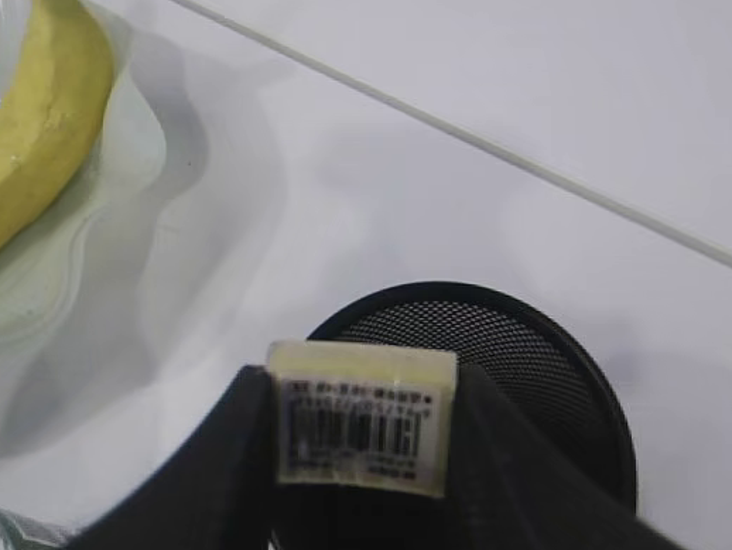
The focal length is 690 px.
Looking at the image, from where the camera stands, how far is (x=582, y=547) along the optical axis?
6.9cm

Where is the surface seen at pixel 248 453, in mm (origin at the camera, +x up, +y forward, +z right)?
(-23, 89, -15)

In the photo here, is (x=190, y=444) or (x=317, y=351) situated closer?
(x=190, y=444)

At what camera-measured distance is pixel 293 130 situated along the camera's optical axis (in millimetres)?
335

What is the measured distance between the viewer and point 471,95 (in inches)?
13.22

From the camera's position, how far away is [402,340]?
18.5 centimetres

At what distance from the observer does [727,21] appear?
34.3cm

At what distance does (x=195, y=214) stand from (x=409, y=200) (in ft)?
0.323

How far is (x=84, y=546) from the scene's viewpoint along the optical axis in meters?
0.071

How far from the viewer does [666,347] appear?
27.0cm

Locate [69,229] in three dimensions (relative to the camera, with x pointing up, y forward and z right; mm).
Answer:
(21, 317, -135)

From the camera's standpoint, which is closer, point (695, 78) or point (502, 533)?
point (502, 533)

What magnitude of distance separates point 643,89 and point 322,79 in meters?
0.156

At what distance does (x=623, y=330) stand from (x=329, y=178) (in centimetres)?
14.3

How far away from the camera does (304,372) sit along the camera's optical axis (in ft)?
0.365

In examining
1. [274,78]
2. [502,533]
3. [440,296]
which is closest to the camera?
[502,533]

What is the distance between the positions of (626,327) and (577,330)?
19 mm

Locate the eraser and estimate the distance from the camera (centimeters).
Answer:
[363, 416], 11.2 centimeters
